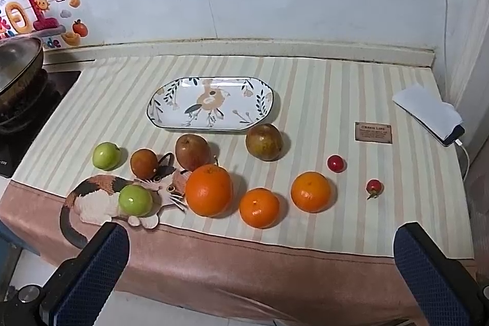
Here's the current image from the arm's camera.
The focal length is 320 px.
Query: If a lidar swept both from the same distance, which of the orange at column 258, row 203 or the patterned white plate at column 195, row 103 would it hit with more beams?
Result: The patterned white plate
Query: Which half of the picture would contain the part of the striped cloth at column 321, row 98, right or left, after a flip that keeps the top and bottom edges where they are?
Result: Left
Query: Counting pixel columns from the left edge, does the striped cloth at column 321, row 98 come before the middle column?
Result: No
